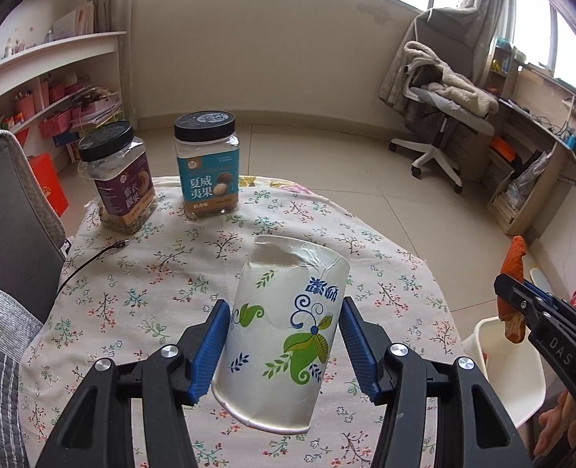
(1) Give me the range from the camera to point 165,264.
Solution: 30.3 cm.
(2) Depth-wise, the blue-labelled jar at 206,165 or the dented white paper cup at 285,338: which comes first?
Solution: The dented white paper cup.
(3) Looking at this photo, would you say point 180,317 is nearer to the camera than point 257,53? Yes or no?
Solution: Yes.
